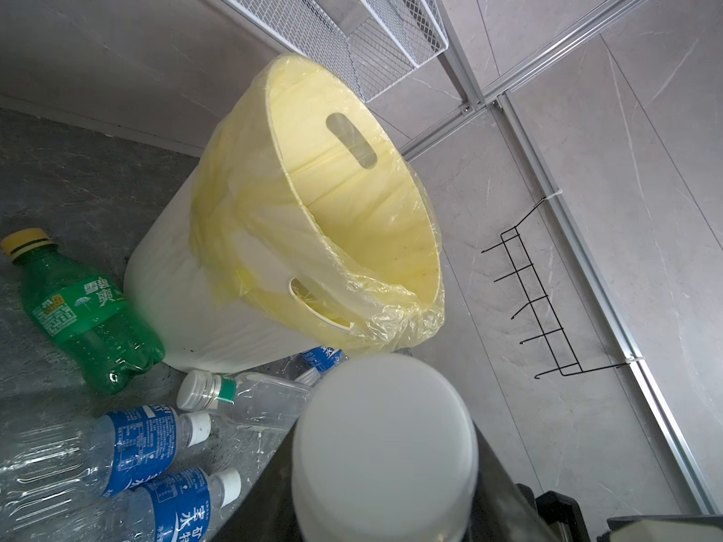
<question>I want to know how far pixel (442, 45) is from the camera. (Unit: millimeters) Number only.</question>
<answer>351</answer>
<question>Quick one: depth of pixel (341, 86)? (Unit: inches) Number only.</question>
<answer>13.5</answer>
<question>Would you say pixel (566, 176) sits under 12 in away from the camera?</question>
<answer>No</answer>
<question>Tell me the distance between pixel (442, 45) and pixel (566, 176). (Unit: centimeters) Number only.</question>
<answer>48.8</answer>
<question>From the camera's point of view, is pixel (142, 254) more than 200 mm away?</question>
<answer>Yes</answer>
